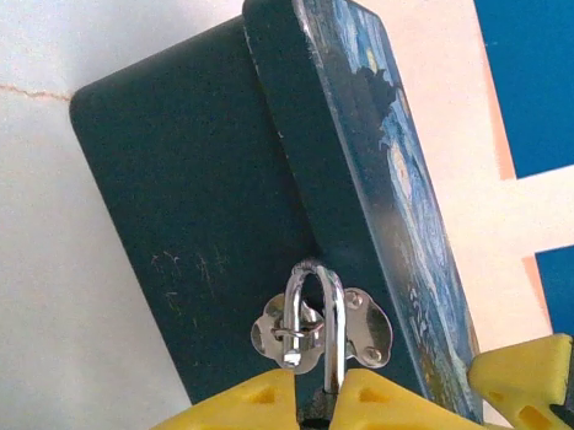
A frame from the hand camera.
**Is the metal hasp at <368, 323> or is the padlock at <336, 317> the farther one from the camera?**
the metal hasp

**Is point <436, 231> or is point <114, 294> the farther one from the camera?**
point <436, 231>

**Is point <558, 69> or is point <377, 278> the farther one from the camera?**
point <558, 69>

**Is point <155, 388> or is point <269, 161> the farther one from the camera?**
point <155, 388>

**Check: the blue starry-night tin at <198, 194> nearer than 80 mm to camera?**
no

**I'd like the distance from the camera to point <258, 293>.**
~133 mm

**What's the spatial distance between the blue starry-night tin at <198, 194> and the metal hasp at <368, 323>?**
~56 mm

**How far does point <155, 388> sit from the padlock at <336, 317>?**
~71 mm

